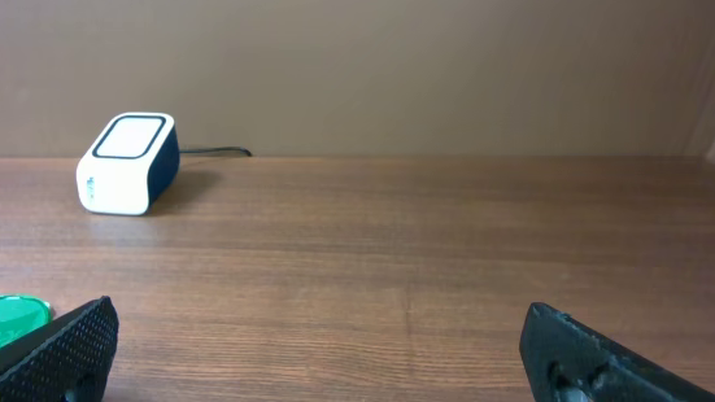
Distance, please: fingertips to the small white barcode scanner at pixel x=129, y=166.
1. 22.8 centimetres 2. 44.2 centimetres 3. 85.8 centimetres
2

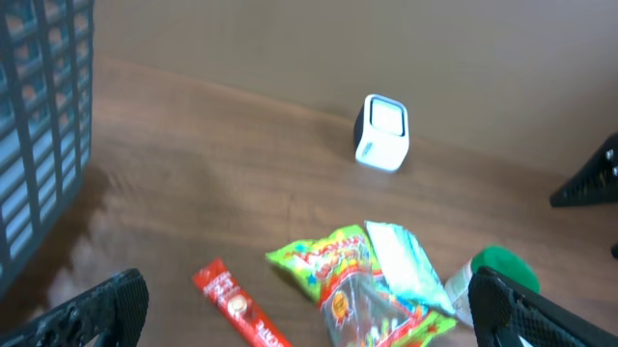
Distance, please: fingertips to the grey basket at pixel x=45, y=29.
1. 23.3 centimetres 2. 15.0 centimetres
1

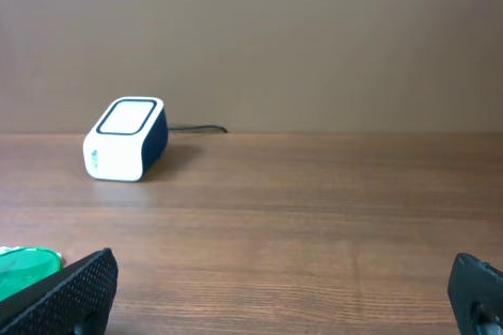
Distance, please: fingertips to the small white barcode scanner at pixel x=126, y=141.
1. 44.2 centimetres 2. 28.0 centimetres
1

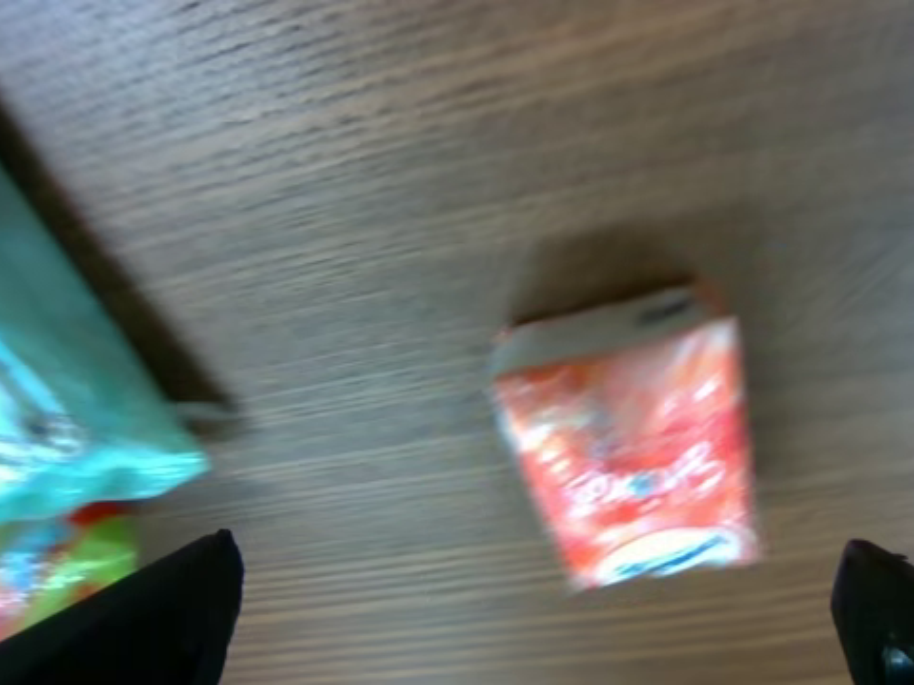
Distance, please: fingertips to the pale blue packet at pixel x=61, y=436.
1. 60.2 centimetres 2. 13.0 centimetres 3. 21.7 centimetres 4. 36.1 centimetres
2

